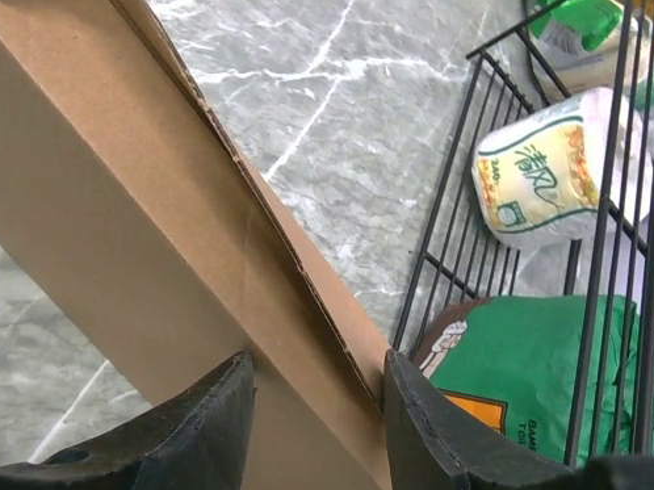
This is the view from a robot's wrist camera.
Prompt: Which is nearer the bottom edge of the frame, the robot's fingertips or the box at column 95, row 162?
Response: The robot's fingertips are closer to the bottom edge than the box at column 95, row 162.

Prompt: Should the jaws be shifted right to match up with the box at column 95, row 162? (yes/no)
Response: no

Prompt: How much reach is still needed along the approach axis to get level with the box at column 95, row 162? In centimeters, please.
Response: Roughly 2.3 cm.

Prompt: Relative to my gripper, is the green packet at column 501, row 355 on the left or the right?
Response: right

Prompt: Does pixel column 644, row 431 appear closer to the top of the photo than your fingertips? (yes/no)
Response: No.

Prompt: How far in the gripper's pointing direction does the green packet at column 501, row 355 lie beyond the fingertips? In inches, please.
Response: The green packet at column 501, row 355 is 2.9 in ahead.

